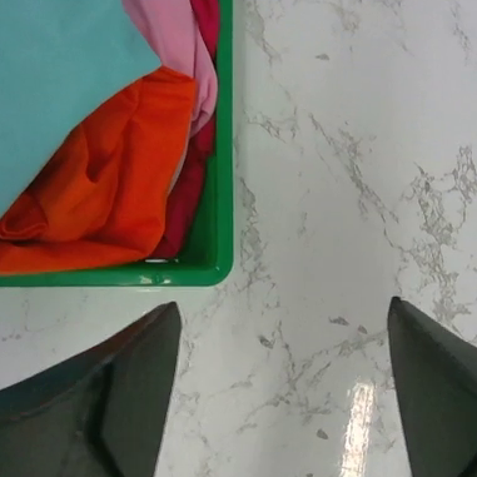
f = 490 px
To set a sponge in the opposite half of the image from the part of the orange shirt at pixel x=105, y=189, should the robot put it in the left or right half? right
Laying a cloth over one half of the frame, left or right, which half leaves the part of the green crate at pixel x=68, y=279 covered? left
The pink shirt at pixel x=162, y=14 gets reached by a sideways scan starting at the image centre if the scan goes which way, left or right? left
